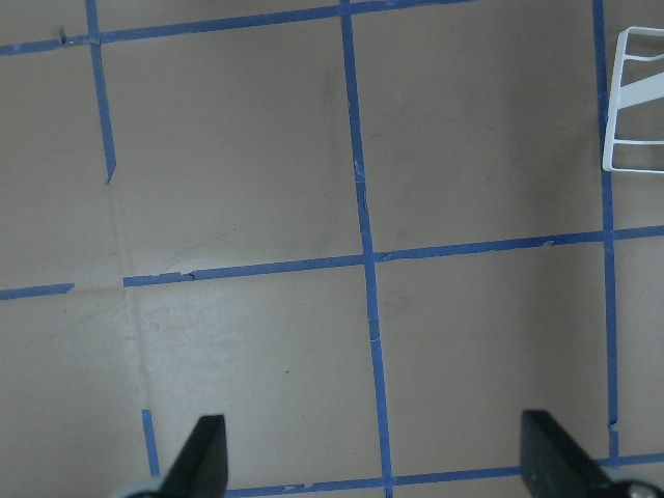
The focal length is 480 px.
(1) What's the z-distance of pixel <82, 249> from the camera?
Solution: 48.8 cm
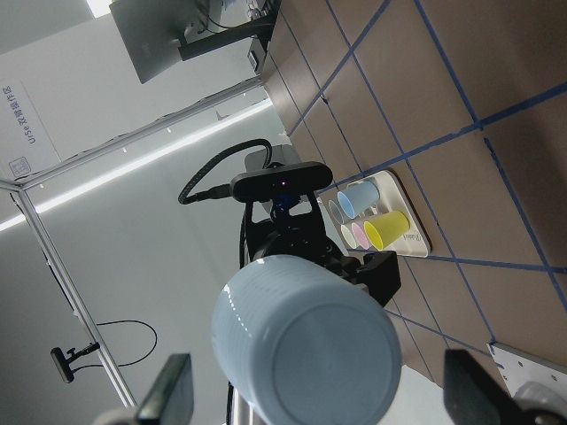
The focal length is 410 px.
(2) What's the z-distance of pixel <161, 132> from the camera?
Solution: 152.0 cm
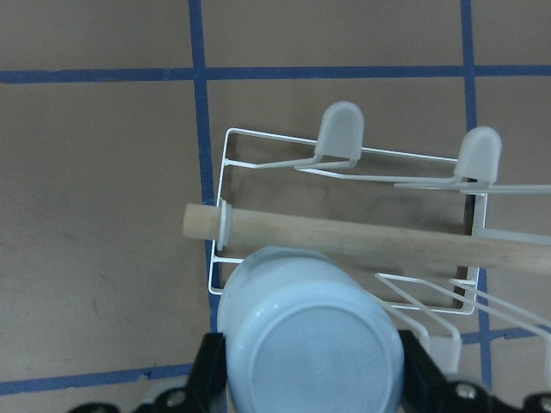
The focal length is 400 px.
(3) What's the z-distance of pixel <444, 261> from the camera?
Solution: 17.1 cm
